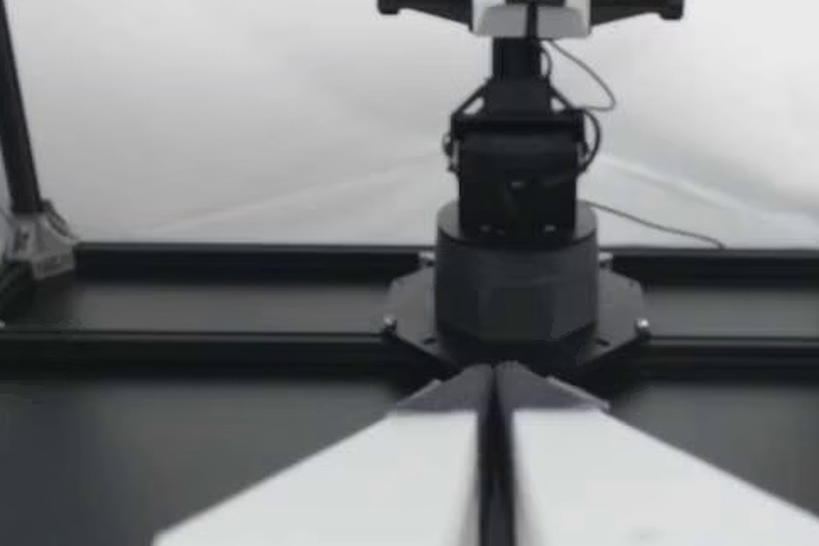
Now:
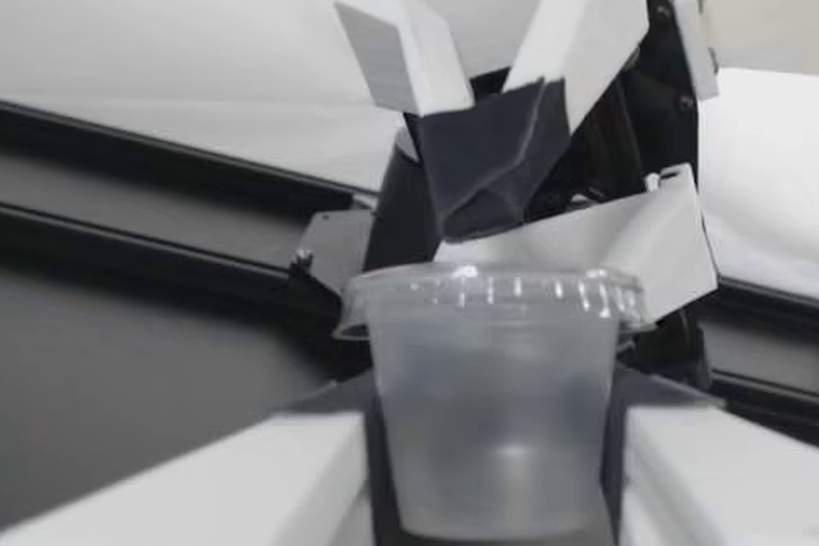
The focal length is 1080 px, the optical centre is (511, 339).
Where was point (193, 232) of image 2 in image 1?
[306, 318]
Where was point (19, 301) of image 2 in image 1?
[202, 405]
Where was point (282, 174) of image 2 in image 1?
[361, 252]
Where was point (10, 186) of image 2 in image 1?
[170, 315]
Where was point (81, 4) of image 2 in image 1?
[181, 149]
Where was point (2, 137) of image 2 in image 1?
[151, 274]
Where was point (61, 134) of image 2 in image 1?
[193, 261]
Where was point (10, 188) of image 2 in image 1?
[170, 316]
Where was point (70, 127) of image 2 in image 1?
[198, 255]
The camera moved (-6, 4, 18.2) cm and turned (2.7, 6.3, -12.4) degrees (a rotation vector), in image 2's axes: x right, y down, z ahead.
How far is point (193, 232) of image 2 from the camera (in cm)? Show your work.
Same point in image 1: (306, 318)
Lens distortion: small
Corrected for the turn = (306, 318) rotated by (-2.7, -6.3, 12.4) degrees = (185, 311)
Disparity in y = 311 − 232 = 79 px
Pixels from centre = 311 − 339 = -28 px
Depth = (focal length × move down − pixels from centre × move ahead) ÷ disparity = (1080 × 4 − (-28) × 18.2) ÷ 79 = (4320 − (-509.6)) ÷ 79 = 4829.6 ÷ 79 = 61.1 cm
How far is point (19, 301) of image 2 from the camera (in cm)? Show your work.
Same point in image 1: (202, 405)
Lens distortion: small
Corrected for the turn = (202, 405) rotated by (-2.7, -6.3, 12.4) degrees = (56, 375)
Disparity in y = 375 − 301 = 74 px
Pixels from centre = 375 − 339 = 36 px
Depth = (focal length × move down − pixels from centre × move ahead) ÷ disparity = (1080 × 4 − 36 × 18.2) ÷ 74 = (4320 − 655.2) ÷ 74 = 3664.8 ÷ 74 = 49.5 cm
